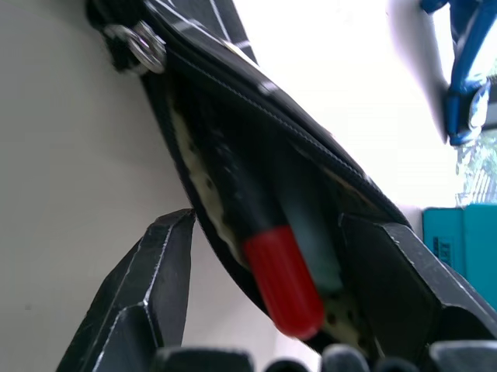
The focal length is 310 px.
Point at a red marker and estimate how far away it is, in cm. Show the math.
Location: (282, 278)
Opposite edges: (223, 220), (272, 196)
Apparent span = √((272 - 223)² + (220 - 196)²) = 55 px
Physical span ≈ 1.7 cm
Distance from the camera = focal length × physical span / apparent span = 310 × 1.7 / 55 = 9.6 cm
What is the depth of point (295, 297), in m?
0.088
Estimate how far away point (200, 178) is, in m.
0.102
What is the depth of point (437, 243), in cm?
30.3
